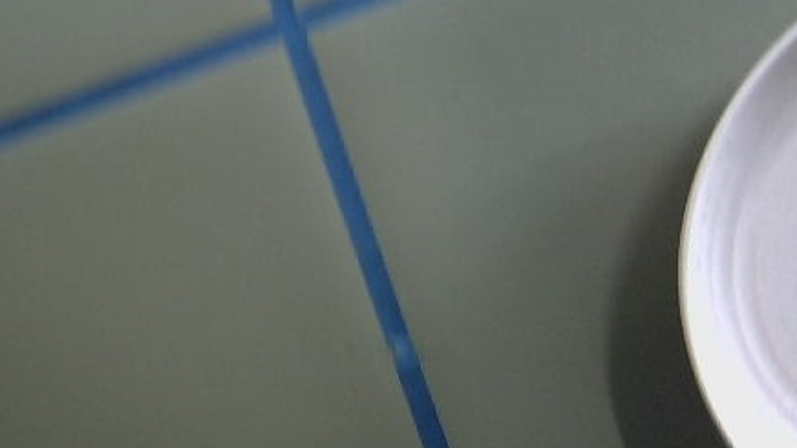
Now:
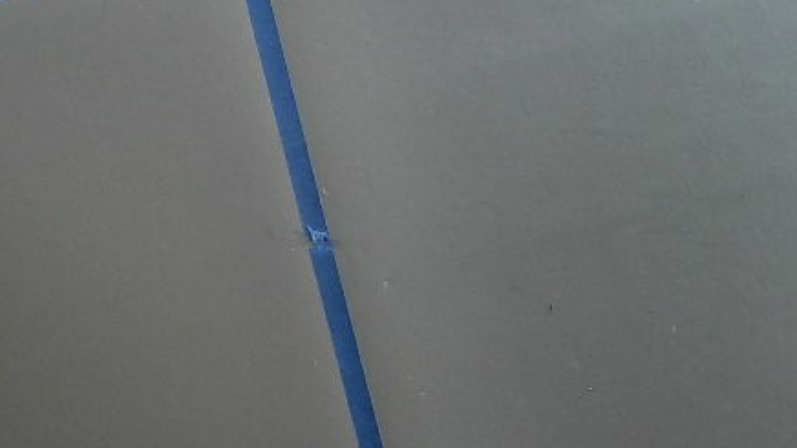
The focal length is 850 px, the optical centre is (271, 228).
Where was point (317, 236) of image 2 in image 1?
[399, 344]
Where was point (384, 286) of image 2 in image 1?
[476, 388]
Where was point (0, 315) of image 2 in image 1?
[82, 446]
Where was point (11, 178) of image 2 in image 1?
[81, 306]
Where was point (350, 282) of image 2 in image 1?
[439, 387]
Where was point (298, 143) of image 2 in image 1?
[373, 247]
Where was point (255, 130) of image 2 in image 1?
[326, 237]
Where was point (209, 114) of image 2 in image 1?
[277, 224]
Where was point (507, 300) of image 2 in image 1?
[608, 394]
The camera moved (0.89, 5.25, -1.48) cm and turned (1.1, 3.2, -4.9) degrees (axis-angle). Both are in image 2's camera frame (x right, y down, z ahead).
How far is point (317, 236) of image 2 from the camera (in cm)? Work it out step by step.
Match in image 1: (399, 344)
Lens distortion: small
With the camera's turn undone = (399, 344) rotated by (-1.1, -3.2, 4.9) degrees = (340, 368)
Shift in y = 368 - 236 = 132 px
Pixels from centre = 368 - 228 = 140 px
Depth = (focal length · move down - pixels from centre · move ahead) / shift = (850 · 5.25 - 140 · (-1.48)) / 132 = (4462.5 - (-207.2)) / 132 = 4669.7 / 132 = 35.4 cm
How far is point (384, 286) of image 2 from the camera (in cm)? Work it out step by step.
Match in image 1: (476, 388)
Lens distortion: small
With the camera's turn undone = (476, 388) rotated by (-1.1, -3.2, 4.9) degrees = (412, 418)
Shift in y = 418 - 286 = 132 px
Pixels from centre = 418 - 228 = 190 px
Depth = (focal length · move down - pixels from centre · move ahead) / shift = (850 · 5.25 - 190 · (-1.48)) / 132 = (4462.5 - (-281.2)) / 132 = 4743.7 / 132 = 35.9 cm
